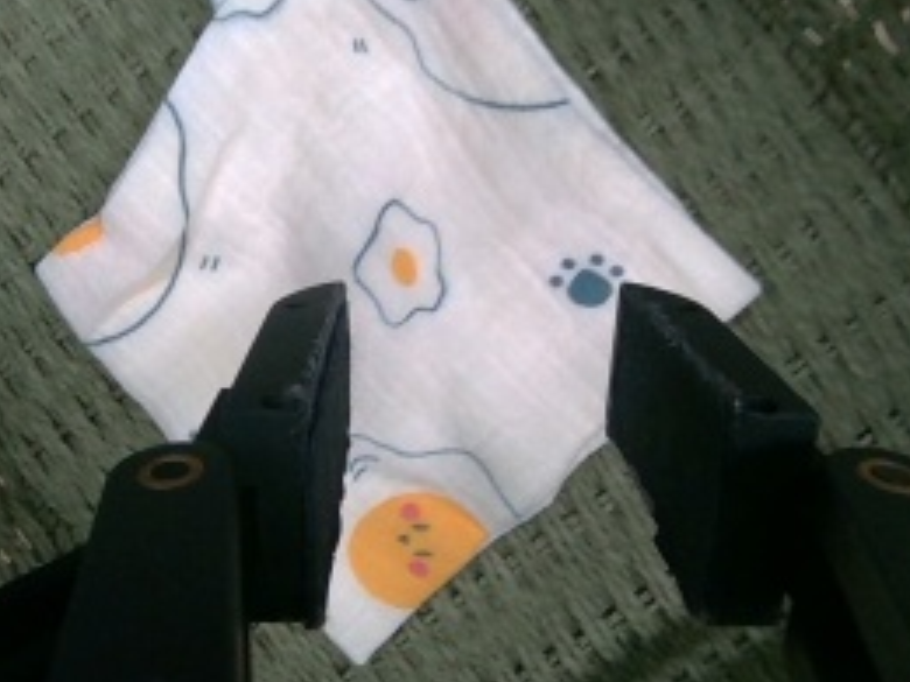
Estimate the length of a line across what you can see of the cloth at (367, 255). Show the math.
Actual span ≈ 14.7 cm
Edge pixels: (194, 54), (562, 481)
Apparent span = √((562 - 194)² + (481 - 54)²) = 564 px
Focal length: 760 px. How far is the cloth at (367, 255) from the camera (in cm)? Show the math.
Distance from the camera = focal length · actual span / apparent span = 760 · 14.7 / 564 = 19.8 cm
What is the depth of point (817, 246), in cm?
21.0
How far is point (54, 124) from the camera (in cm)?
22.9
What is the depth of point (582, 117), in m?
0.20
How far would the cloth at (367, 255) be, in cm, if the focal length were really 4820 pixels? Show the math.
Distance from the camera = focal length · actual span / apparent span = 4820 · 14.7 / 564 = 125.6 cm
